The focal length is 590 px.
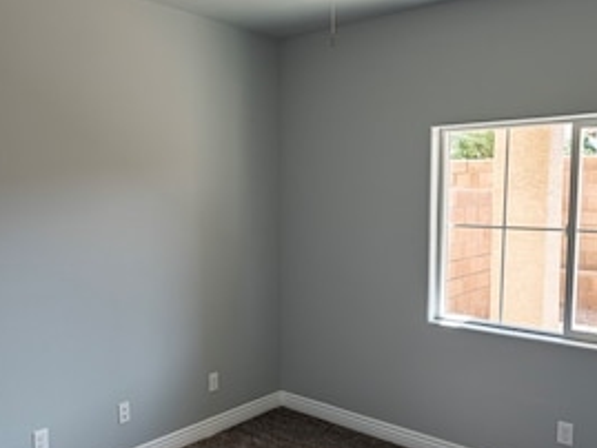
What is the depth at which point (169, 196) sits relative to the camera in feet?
10.8

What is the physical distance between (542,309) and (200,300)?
190cm

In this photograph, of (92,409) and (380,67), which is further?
(380,67)

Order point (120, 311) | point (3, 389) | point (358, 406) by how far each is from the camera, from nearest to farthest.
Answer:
point (3, 389) → point (120, 311) → point (358, 406)

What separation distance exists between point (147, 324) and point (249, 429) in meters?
1.02

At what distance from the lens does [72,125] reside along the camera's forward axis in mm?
2805

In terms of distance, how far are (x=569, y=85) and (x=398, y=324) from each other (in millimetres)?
1564

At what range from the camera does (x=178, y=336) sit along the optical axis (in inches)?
133

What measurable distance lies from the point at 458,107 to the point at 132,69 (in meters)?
1.75

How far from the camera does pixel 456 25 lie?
318 cm

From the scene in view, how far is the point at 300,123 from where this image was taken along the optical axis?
387 centimetres

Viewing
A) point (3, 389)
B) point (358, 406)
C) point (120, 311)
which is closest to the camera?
point (3, 389)

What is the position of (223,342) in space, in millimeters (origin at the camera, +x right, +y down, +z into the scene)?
(-488, 753, 3651)

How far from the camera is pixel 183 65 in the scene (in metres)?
3.34

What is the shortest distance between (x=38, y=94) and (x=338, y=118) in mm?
1765

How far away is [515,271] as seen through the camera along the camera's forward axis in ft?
10.5

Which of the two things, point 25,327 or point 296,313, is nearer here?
point 25,327

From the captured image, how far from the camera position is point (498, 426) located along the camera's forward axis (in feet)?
10.2

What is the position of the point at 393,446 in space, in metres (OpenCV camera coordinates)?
(0.55, 1.32, 3.46)

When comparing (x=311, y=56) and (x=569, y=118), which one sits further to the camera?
(x=311, y=56)

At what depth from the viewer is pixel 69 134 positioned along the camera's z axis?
9.18 ft

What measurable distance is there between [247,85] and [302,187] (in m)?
0.74

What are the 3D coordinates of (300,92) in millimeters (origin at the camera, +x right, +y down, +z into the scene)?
(0, -855, 3853)
